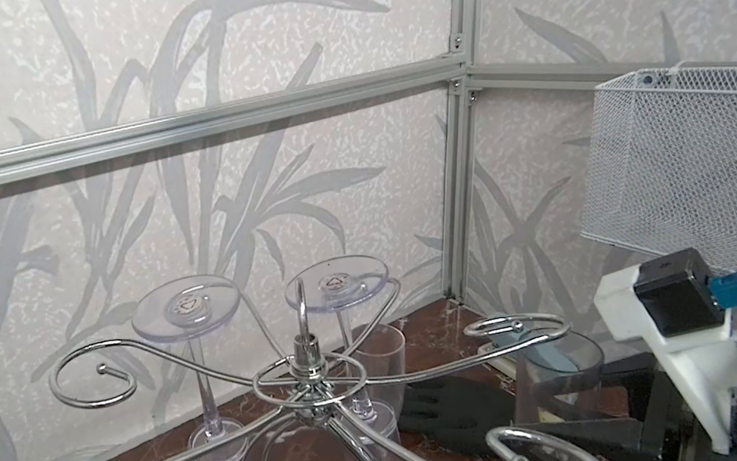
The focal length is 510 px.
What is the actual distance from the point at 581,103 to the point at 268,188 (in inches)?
17.88

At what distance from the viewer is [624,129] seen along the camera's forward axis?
2.421 ft

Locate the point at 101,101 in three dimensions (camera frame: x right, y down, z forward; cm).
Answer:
(-31.3, -14.5, 54.8)

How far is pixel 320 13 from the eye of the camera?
0.734 m

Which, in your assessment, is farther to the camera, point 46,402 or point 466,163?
point 466,163

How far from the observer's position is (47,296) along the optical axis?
54.8 cm

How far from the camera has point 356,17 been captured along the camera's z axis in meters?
0.780

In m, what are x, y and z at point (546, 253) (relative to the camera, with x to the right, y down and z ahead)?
(0.270, 0.038, 0.932)

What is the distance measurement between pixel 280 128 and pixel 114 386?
0.416 metres

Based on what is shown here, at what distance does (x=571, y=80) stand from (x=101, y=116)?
63.8cm

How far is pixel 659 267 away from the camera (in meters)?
0.322

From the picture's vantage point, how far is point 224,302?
1.027 feet

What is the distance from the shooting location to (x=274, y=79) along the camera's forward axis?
0.708m

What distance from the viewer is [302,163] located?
77.5 centimetres

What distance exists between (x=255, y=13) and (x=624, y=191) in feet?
1.670

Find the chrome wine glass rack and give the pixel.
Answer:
(308, 382)

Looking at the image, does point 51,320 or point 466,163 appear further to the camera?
point 466,163

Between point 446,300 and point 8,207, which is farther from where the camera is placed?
point 446,300
